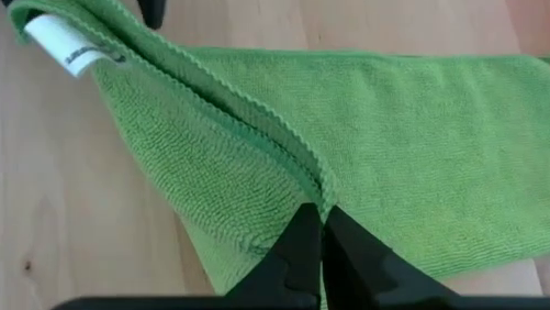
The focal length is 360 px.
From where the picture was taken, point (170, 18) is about 203 mm away.
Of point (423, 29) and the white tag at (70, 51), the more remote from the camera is point (423, 29).
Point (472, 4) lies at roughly 270 mm from the camera.
